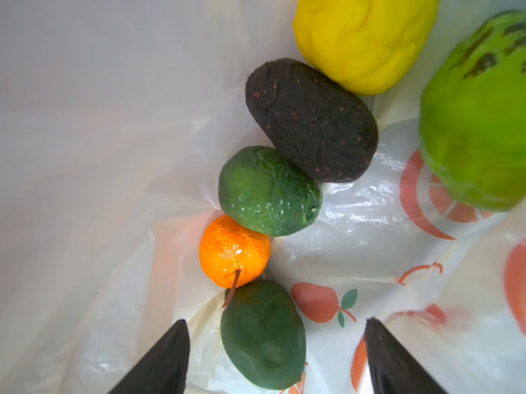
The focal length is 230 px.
Q1. If the dark avocado at column 311, row 121 got shoved away from the large light green fruit at column 515, row 114, would it move to the right from the camera's view?
A1. No.

Q2. Suppose someone insists the dark green fruit at column 263, row 335 is not closer to the camera than the lumpy yellow fruit at column 364, row 38. Are they wrong or right?
A2. Right.

Q3. Taking the top-left corner as the origin, which would have the minimum y pixel coordinate, the wrinkled green fruit at column 268, row 190 or the lumpy yellow fruit at column 364, row 38?
A3. The lumpy yellow fruit.

Q4. Panning which way, right or left, would carry the lumpy yellow fruit at column 364, row 38 out of view before it ever reaches the centre?
A4. Left.

Q5. From the camera's view, to catch the large light green fruit at column 515, row 114 before it topples sideways into the dark green fruit at column 263, row 335, put the support on its left or right side?
A5. Left.

Q6. If the wrinkled green fruit at column 268, row 190 were in the middle of the frame, which direction, right or left, would the camera turn to put the lumpy yellow fruit at column 364, row 38 there instead?
A6. Right.

